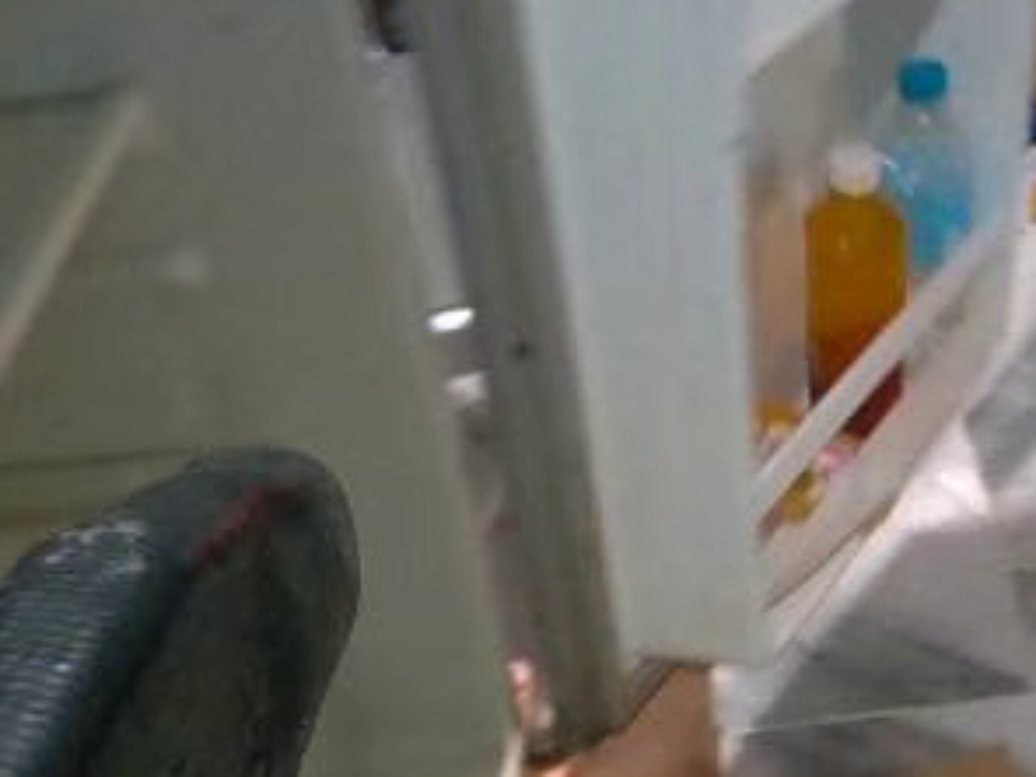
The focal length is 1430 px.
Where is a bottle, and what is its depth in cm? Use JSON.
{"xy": [925, 162], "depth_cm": 87.7}
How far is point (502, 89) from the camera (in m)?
0.56
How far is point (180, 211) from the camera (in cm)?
54.3
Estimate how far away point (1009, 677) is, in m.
1.07
